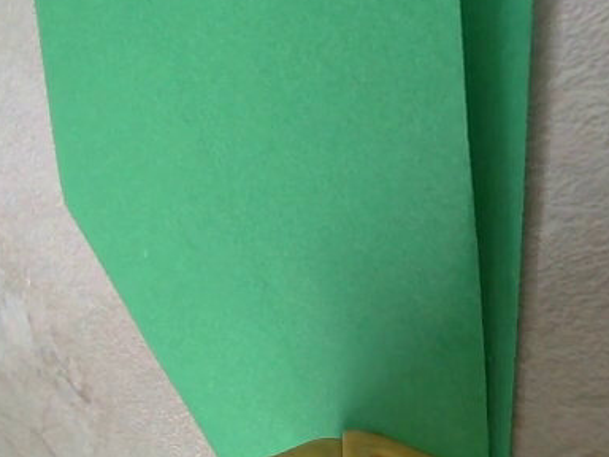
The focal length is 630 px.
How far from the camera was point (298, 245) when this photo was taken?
0.088 meters

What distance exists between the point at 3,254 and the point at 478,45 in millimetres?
146

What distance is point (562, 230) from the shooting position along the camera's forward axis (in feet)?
0.202

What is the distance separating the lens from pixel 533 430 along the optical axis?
7.0 centimetres

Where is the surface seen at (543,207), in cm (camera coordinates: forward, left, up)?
(6.2, -2.4, 0.2)

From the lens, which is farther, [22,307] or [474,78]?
[22,307]

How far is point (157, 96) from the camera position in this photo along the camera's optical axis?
0.102 metres

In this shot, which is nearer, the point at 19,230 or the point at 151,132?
the point at 151,132

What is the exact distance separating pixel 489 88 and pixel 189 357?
0.077 m

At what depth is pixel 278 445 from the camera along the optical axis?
0.343 ft

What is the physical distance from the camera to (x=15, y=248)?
16.3 centimetres

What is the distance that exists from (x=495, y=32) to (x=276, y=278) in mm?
48

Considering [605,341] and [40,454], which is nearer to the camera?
[605,341]

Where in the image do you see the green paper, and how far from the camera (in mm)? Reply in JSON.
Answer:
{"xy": [284, 148], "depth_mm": 84}

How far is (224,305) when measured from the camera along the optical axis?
104mm

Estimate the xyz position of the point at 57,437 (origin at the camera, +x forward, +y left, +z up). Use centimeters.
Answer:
(18.0, 7.0, -5.9)

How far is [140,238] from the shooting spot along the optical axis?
0.386ft

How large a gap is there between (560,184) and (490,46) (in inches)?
0.60
